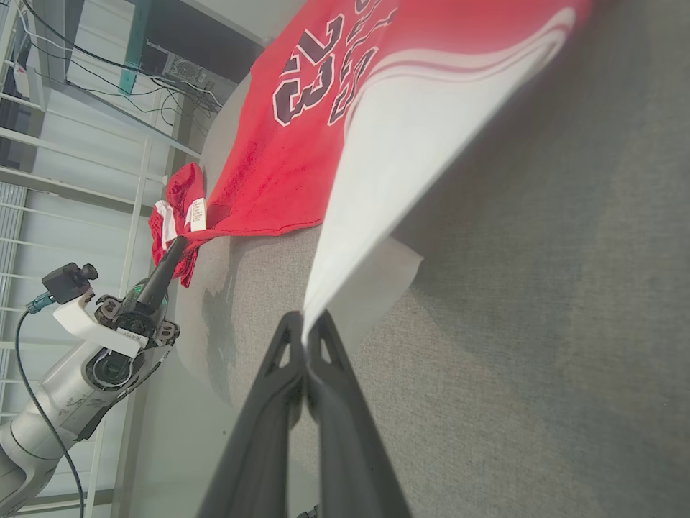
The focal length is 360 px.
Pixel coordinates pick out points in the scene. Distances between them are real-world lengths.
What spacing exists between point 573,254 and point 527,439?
0.074 metres

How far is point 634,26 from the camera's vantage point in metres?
0.143

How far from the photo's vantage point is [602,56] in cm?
14.9

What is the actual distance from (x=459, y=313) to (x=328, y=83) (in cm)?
22.8

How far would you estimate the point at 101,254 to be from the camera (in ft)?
5.346

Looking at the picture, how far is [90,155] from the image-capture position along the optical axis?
5.114 ft

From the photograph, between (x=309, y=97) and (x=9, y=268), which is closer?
(x=309, y=97)

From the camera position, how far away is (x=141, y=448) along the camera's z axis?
1.674 m

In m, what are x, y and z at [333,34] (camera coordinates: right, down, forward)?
(-0.010, -0.198, 0.312)

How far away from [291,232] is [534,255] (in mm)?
193

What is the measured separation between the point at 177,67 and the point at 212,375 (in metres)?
1.119

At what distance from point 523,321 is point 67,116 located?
202.0 cm

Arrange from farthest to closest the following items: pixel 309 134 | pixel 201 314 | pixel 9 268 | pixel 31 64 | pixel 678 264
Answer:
pixel 9 268, pixel 31 64, pixel 201 314, pixel 309 134, pixel 678 264

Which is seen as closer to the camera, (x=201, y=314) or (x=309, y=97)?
(x=309, y=97)

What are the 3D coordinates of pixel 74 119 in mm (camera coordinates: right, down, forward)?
(-1266, -655, 1497)

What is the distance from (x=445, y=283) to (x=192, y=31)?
1340 millimetres

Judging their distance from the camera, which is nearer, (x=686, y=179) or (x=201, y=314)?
(x=686, y=179)

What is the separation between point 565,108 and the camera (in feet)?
0.511

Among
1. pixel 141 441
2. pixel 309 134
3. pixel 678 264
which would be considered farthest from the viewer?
pixel 141 441

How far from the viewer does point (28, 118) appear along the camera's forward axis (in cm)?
136.5

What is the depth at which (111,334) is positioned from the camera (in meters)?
0.313

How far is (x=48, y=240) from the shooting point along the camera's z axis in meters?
1.479

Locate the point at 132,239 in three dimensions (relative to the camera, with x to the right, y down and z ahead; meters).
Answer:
(-1.092, -0.097, 1.702)
